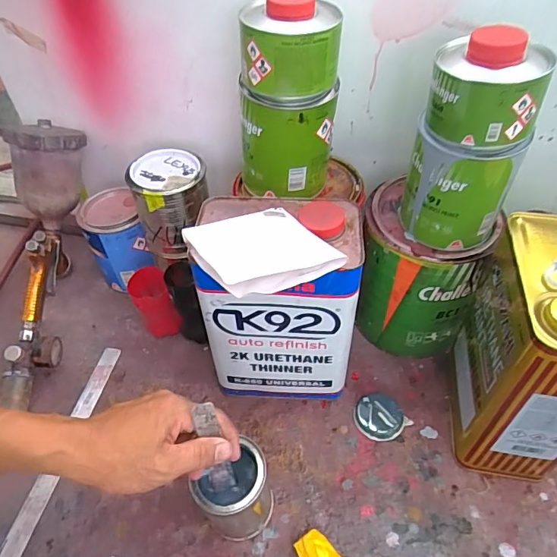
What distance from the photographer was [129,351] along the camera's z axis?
0.65m

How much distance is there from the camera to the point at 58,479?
0.53 meters

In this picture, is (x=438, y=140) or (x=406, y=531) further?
(x=406, y=531)

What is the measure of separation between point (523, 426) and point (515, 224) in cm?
19.8

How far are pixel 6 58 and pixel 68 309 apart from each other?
378mm

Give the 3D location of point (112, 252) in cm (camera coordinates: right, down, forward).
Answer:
(-24.5, -3.9, 66.2)

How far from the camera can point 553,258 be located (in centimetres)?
41.1

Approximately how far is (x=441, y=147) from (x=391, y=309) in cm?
21.9

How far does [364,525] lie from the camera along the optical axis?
486 millimetres

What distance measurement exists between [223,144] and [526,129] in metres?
0.43

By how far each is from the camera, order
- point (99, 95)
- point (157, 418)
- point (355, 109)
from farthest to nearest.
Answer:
1. point (99, 95)
2. point (355, 109)
3. point (157, 418)

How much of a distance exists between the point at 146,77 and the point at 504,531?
698 mm

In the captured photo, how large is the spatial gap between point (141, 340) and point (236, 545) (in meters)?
0.31

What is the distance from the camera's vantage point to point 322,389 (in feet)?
1.85

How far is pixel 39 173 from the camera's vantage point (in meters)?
0.64

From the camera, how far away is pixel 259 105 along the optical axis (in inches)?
17.81

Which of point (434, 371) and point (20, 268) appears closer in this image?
point (434, 371)

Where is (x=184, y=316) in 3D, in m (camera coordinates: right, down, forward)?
(-0.128, 0.051, 0.613)

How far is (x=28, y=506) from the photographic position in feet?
1.67

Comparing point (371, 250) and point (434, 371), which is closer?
point (371, 250)

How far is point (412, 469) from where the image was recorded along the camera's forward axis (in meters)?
0.53

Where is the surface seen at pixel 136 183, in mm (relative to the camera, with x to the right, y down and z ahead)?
(-178, -120, 562)

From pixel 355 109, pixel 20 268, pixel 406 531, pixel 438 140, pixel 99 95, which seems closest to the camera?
pixel 438 140
